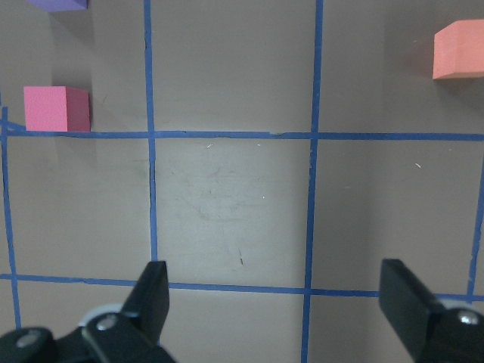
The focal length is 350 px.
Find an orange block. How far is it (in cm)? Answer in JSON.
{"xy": [459, 41], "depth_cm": 41.9}
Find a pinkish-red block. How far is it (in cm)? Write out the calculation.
Position in the image: (54, 107)
Endpoints: (57, 86), (57, 131)
Size in pixels = 131 - 86 = 45 px
Physical size: about 5.9 cm
Distance from the camera = focal length * physical size / size in pixels = 350 * 5.9 / 45 = 45.9 cm
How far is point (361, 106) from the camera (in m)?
0.497
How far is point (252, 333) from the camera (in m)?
0.564
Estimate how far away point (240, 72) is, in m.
0.503
